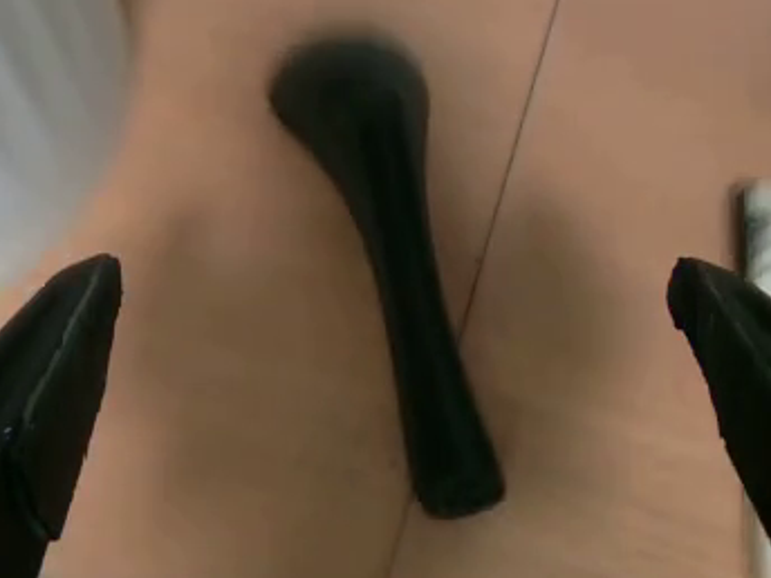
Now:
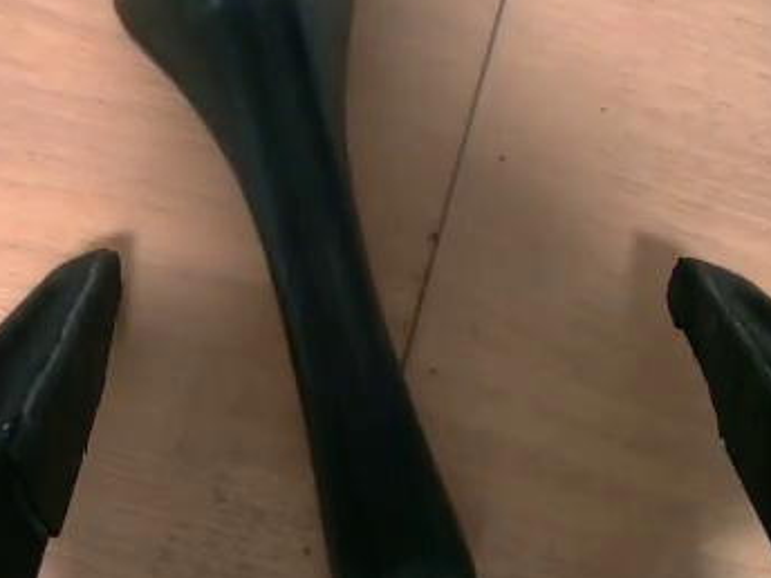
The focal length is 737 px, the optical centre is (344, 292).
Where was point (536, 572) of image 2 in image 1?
[544, 486]
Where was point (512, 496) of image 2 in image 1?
[528, 435]
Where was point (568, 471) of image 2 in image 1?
[566, 420]
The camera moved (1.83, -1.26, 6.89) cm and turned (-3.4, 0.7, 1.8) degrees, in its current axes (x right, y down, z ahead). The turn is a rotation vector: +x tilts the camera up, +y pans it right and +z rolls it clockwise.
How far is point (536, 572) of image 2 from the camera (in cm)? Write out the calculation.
Match in image 1: (544, 486)
Lens distortion: small
Without the rotation = (544, 486) rotated by (3.4, -0.7, -1.8) degrees = (537, 433)
Disparity in y = 433 - 572 = -139 px
Pixels from centre = 433 - 292 = 141 px
Depth = (focal length * move down - pixels from centre * move ahead) / disparity = (737 * (-1.26) - 141 * 6.89) / (-139) = (-928.62 - 971.49) / (-139) = -1900.11 / (-139) = 13.7 cm
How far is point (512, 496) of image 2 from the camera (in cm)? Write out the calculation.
Match in image 1: (528, 435)
Lens distortion: small
Without the rotation = (528, 435) rotated by (3.4, -0.7, -1.8) degrees = (520, 384)
Disparity in y = 384 - 496 = -112 px
Pixels from centre = 384 - 292 = 92 px
Depth = (focal length * move down - pixels from centre * move ahead) / disparity = (737 * (-1.26) - 92 * 6.89) / (-112) = (-928.62 - 633.88) / (-112) = -1562.5 / (-112) = 14.0 cm
